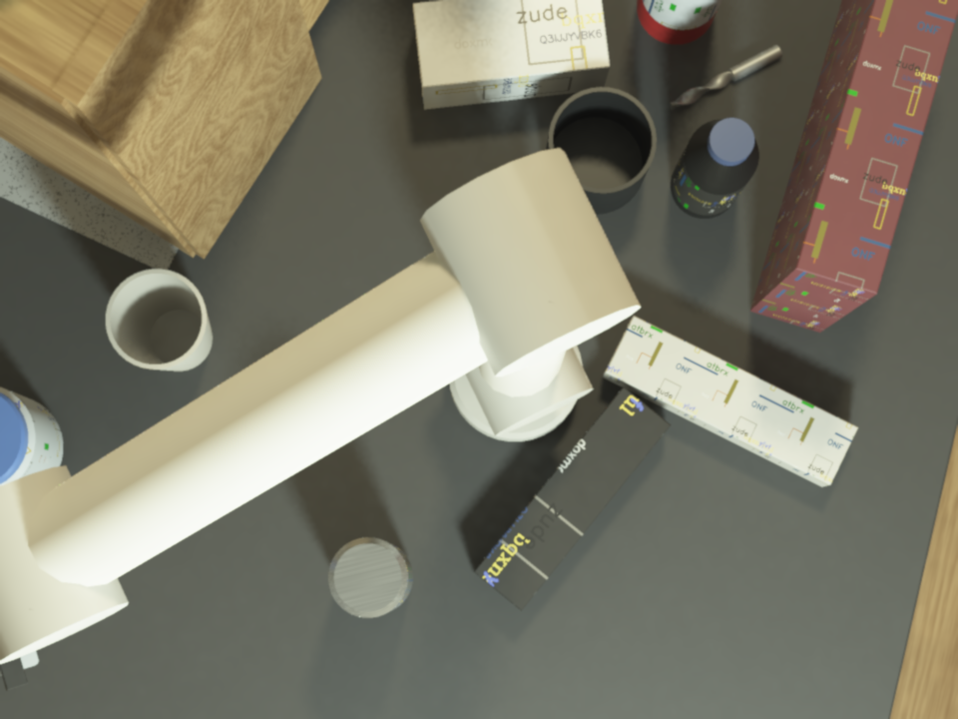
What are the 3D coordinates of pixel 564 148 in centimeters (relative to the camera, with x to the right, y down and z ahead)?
(6.4, -15.8, 143.2)

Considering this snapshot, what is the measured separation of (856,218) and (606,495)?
0.279 m

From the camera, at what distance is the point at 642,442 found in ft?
4.502

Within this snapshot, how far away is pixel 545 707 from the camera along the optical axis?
1390 mm

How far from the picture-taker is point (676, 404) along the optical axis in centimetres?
138.1

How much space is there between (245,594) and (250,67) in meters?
0.398

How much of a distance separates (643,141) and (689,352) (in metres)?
0.159

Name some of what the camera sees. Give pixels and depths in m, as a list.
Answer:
- box [729,401]: 1.381 m

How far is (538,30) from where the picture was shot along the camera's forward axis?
137.8 cm

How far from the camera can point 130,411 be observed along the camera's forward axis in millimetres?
1412

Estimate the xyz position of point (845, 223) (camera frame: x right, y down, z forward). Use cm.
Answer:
(23.6, -8.8, 122.9)

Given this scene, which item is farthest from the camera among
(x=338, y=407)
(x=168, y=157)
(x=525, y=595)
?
(x=525, y=595)

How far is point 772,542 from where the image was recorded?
1.404 metres

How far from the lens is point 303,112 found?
4.717 feet

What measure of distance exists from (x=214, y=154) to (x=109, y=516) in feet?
1.242

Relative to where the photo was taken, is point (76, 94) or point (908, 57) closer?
point (76, 94)

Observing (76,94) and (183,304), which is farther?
(183,304)

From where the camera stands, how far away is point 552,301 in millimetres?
843
